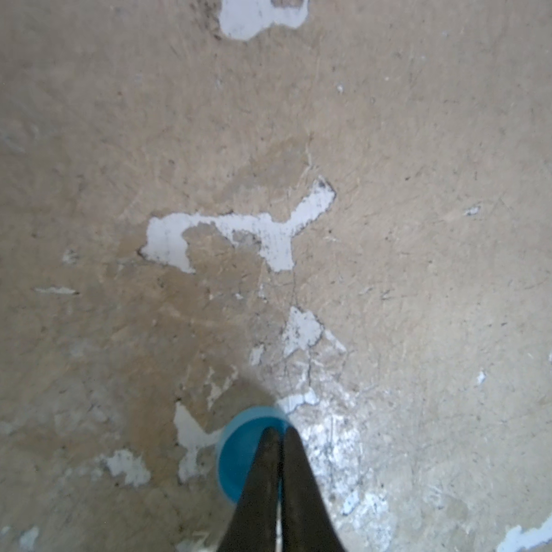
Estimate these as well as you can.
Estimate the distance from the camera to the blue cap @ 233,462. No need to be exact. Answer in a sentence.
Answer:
The camera depth at the blue cap @ 233,462 is 9 cm.
